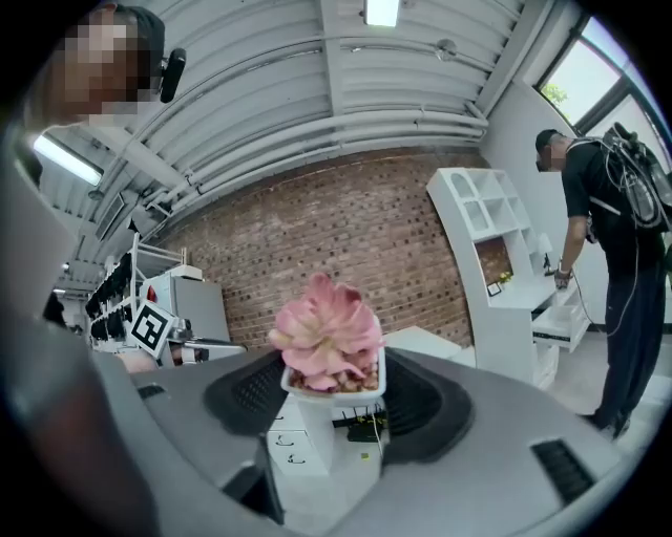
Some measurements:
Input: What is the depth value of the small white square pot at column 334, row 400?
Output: 71 mm
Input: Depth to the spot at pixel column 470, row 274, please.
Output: 1035 mm
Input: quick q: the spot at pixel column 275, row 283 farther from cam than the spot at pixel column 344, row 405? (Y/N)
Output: Y
